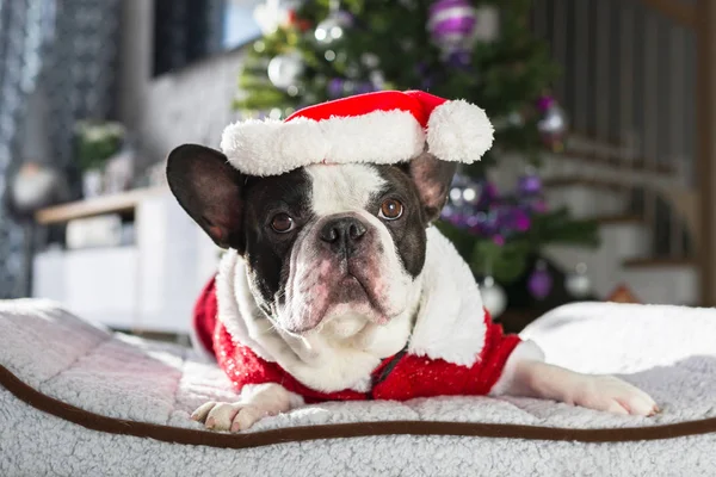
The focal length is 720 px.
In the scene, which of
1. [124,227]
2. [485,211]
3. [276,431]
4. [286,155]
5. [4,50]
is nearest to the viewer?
[276,431]

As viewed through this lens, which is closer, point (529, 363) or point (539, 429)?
point (539, 429)

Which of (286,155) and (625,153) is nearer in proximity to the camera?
(286,155)

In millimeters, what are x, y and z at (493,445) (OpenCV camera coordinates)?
(152, 232, 808)

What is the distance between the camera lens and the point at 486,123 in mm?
1001

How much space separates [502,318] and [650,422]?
1.57m

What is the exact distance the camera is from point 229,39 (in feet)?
11.8

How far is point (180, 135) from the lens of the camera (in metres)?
4.20

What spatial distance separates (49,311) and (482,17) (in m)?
2.35

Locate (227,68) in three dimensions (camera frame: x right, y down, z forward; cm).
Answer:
(-68, -88, 374)

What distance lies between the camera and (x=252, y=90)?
2523 mm

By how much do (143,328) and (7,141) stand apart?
182 cm

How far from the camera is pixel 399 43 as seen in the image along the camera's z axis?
2271mm

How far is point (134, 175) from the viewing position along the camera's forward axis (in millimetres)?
3977

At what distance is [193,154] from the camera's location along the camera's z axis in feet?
3.43

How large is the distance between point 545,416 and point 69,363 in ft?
2.18

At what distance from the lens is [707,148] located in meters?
3.64

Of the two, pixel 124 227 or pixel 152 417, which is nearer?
pixel 152 417

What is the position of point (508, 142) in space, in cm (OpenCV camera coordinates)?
(48, -31, 230)

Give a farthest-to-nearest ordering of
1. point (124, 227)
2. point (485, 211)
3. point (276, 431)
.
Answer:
point (124, 227) → point (485, 211) → point (276, 431)

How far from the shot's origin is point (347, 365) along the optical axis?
101 centimetres

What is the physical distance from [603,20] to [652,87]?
52 centimetres

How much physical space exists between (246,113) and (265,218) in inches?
63.9
